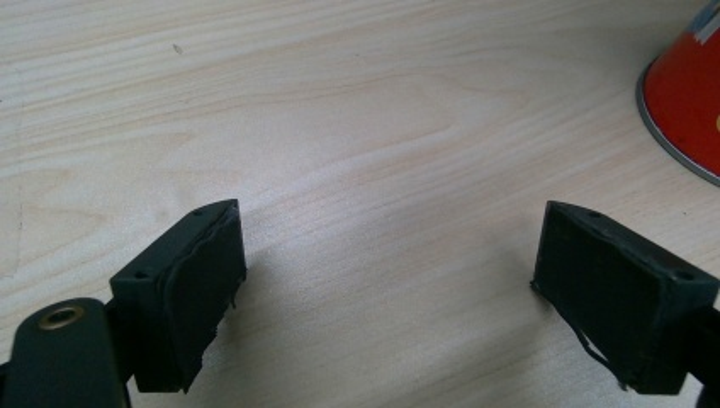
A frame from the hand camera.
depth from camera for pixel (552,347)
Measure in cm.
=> 9.4
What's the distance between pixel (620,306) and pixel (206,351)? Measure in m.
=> 0.093
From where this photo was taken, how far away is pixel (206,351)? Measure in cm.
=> 9.4
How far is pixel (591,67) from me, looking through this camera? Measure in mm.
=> 142
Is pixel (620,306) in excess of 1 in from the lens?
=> Yep.
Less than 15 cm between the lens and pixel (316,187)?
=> Yep.
